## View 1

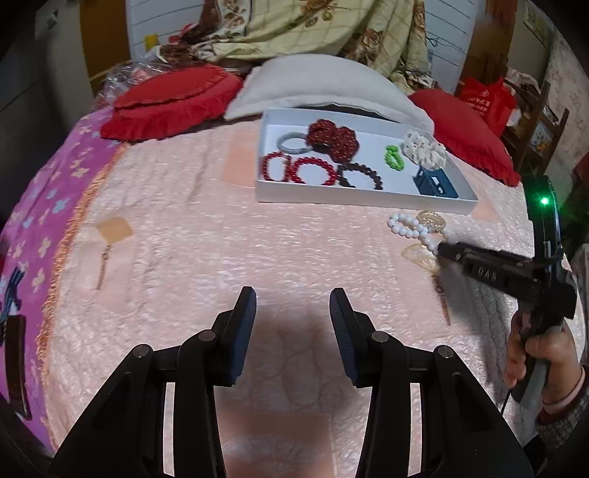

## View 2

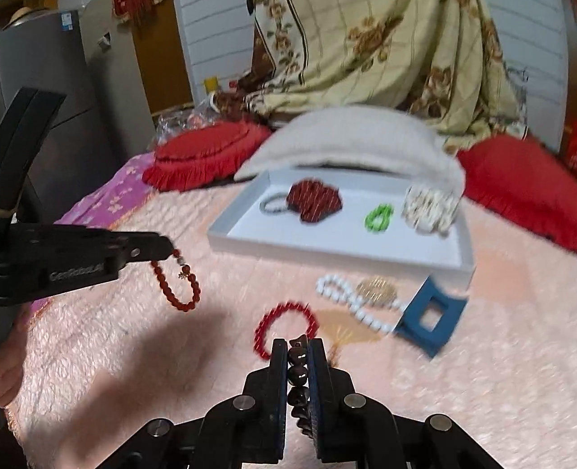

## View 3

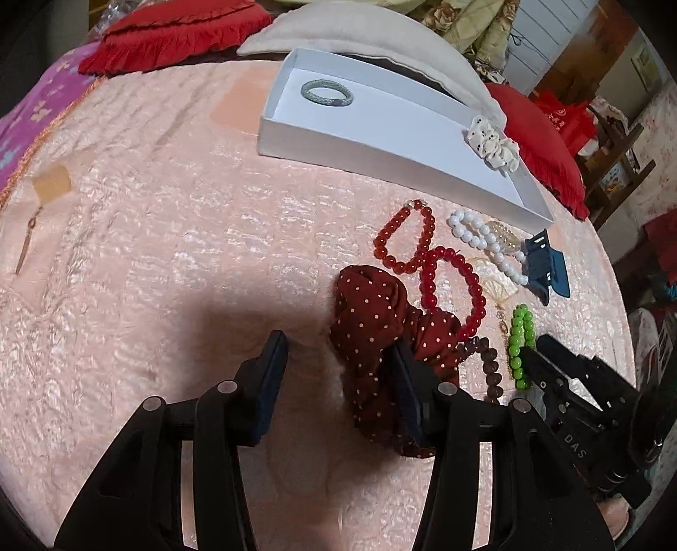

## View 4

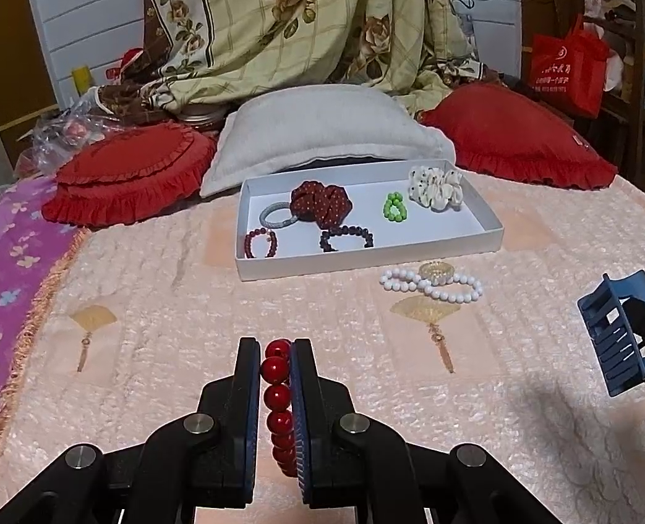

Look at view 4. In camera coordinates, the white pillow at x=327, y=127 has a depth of 593 millimetres.
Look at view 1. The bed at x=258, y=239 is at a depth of 232 millimetres.
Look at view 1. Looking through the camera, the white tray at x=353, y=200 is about 263 millimetres away.
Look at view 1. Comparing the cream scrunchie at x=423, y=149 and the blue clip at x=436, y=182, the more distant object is the cream scrunchie.
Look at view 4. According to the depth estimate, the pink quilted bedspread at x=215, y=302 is 420 millimetres from the camera.
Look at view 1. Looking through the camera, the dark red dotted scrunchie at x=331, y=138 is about 305 millimetres away.
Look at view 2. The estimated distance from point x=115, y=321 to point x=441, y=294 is 373 millimetres.
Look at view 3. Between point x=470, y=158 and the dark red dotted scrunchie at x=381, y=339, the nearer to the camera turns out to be the dark red dotted scrunchie at x=381, y=339.
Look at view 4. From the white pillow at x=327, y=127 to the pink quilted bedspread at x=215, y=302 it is 342 millimetres.
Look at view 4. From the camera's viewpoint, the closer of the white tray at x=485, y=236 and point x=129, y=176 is the white tray at x=485, y=236.
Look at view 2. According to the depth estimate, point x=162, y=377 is 221 millimetres from the camera.
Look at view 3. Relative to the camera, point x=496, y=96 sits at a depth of 400 millimetres.
